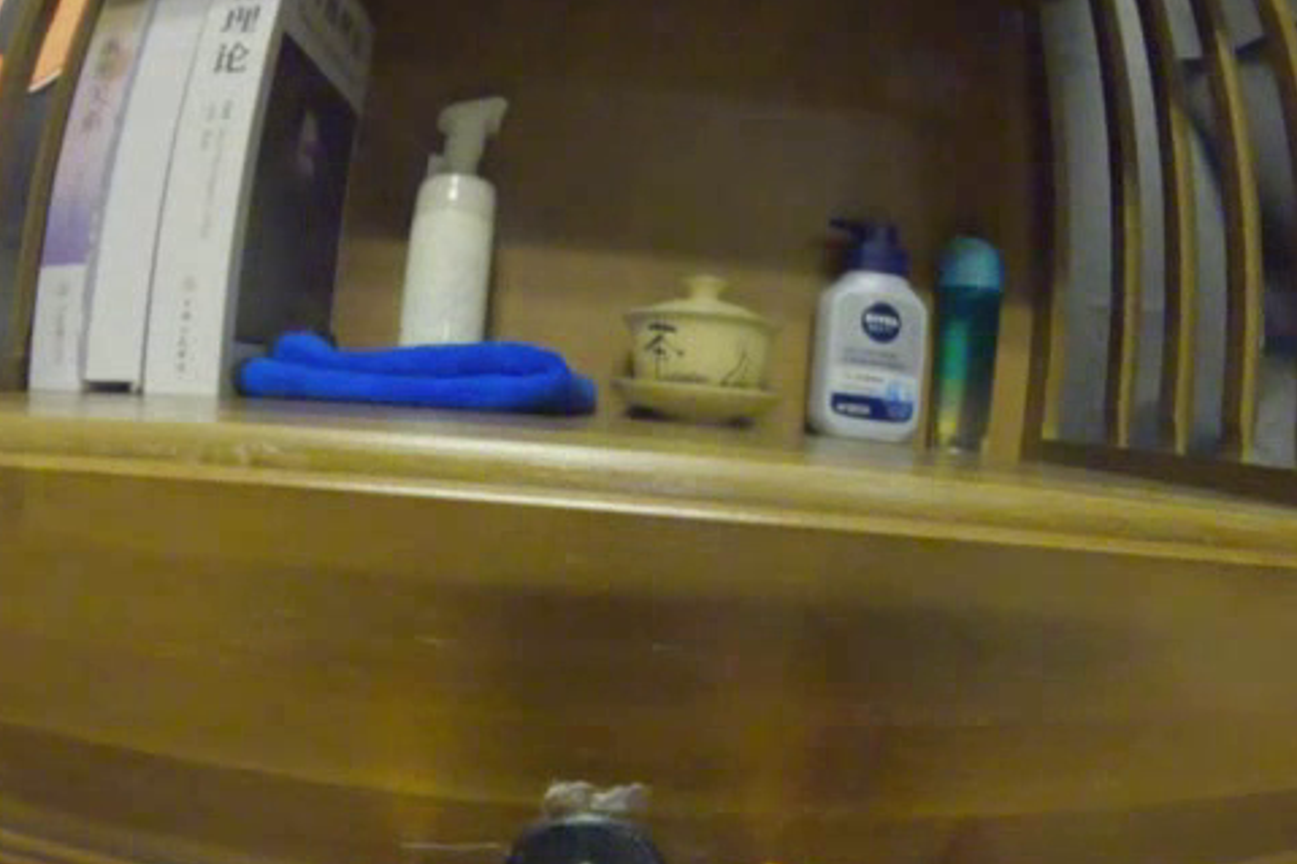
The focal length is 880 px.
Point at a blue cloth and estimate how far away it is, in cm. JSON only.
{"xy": [418, 372], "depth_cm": 35.2}
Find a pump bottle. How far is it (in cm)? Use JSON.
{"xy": [450, 234], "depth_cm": 42.6}
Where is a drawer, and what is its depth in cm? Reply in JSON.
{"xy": [567, 694], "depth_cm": 14.0}
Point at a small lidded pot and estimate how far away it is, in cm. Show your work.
Position in the image: (699, 348)
Endpoints: (628, 346), (769, 354)
Span in the image = sqrt((769 - 628)**2 + (354 - 346)**2) = 141 px
Actual span ~ 7.0 cm
Depth = focal length * actual span / span in the image = 880 * 7.0 / 141 = 43.7 cm
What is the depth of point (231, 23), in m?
0.30
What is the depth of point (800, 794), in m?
0.14
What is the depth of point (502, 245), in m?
0.48
